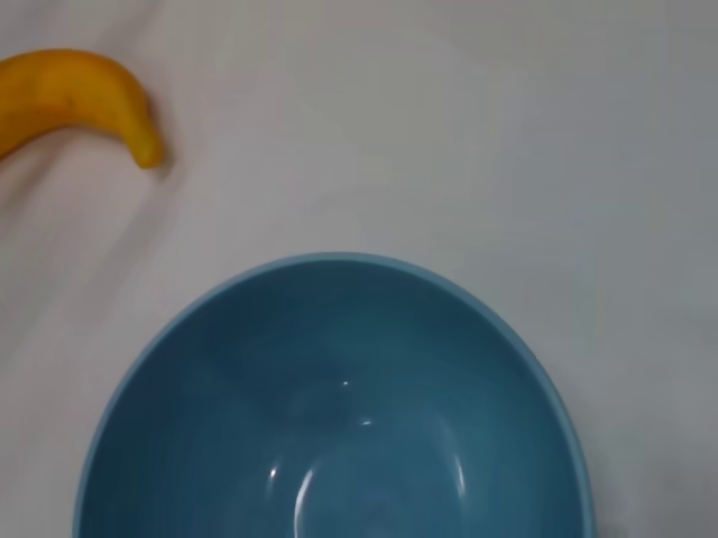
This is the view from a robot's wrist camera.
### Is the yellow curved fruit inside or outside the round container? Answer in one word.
Outside

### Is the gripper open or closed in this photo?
The gripper's fingers aren't visible, so it can't be told.

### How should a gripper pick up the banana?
Gently, around its middle

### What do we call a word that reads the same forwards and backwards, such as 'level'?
It is called a palindrome.

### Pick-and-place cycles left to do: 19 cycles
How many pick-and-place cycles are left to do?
19 cycles

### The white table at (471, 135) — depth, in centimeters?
27.9

